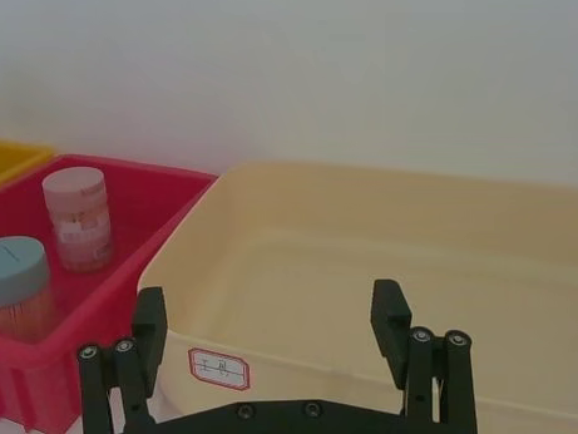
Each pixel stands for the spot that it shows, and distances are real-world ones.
[request] From pixel (477, 143), how far is pixel (352, 324)?
[reply] 7.3 in
[request] What's the z-distance of pixel (561, 73) from the camera?
[reply] 15.2 in
[request] Less than 40 in from the camera: is that where pixel (477, 143) is? True or false?
[reply] True
